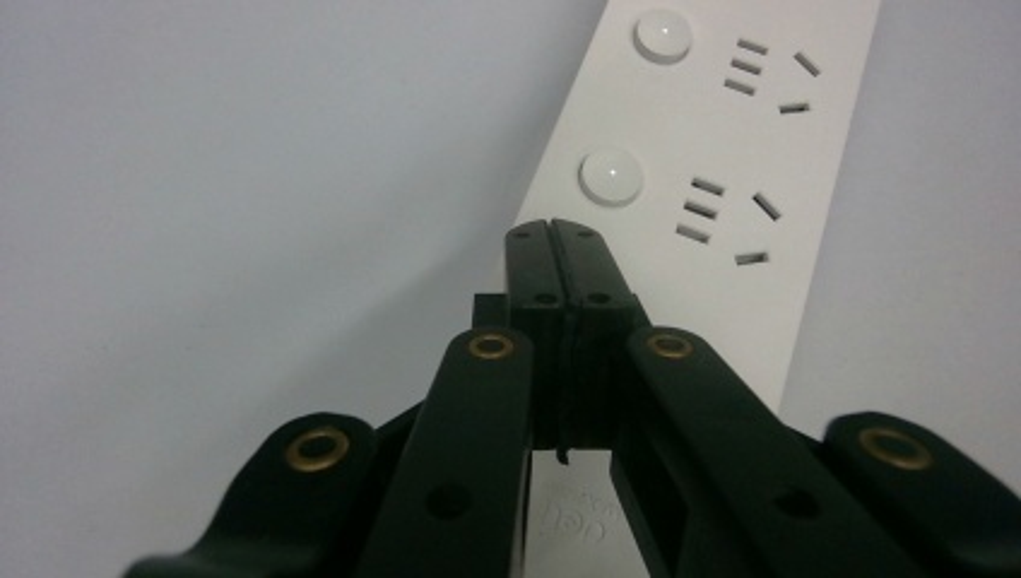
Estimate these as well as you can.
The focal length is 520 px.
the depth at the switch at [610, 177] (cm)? Somewhere near 12.6 cm.
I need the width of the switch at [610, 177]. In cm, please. Maybe 1.5 cm.
